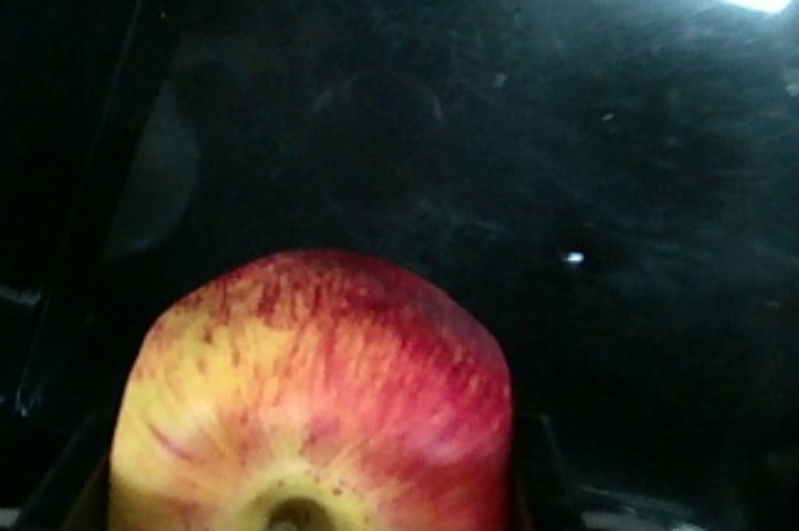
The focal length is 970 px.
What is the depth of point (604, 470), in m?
0.306
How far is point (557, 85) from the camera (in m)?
0.284
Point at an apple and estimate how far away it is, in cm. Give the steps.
Position in the image: (308, 467)
Edges: (110, 482), (507, 482)
Span in the image = 507 − 110 = 397 px
Physical span ≈ 5.7 cm
Distance from the camera = focal length × physical span ÷ span in the image = 970 × 5.7 ÷ 397 = 13.9 cm
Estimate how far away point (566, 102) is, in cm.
28.5
